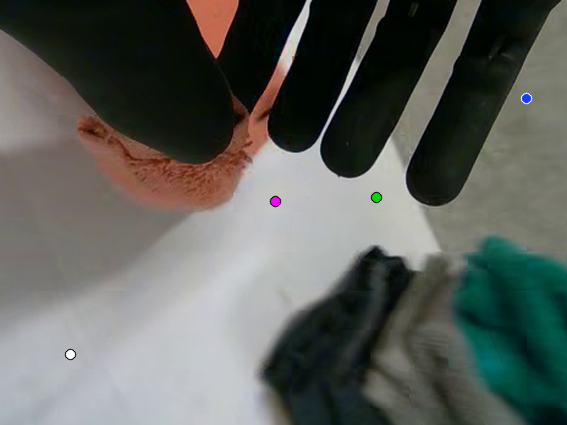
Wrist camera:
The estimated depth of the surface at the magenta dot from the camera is 16 inches.
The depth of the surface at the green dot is 23 inches.
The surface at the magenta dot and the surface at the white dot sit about 8 inches from each other.
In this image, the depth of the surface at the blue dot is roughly 23 inches.
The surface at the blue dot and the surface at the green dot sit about 9 inches from each other.
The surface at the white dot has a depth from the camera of 9 inches.
